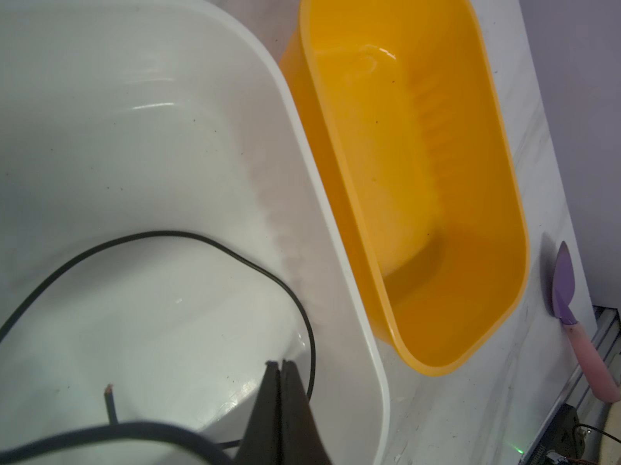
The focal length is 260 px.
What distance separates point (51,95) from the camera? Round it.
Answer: 0.11 m
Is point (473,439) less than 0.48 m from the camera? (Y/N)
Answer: Y
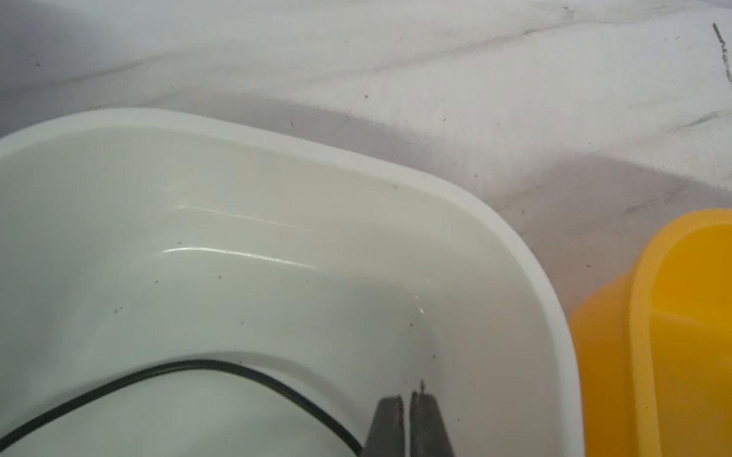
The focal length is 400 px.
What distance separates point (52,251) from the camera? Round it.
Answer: 0.13 m
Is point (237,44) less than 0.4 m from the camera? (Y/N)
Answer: Y
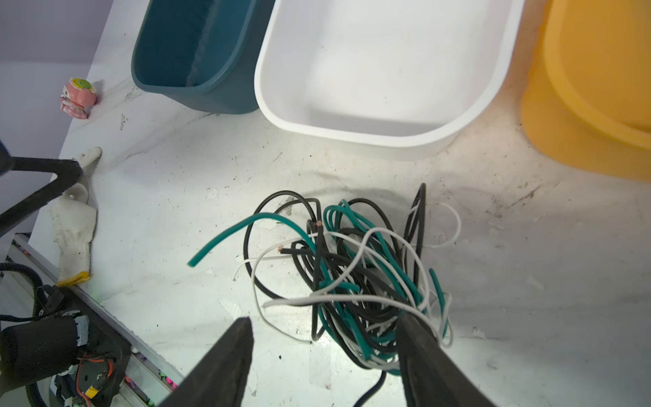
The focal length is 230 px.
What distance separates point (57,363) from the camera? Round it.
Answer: 0.26 m
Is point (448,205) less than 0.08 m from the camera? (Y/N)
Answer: N
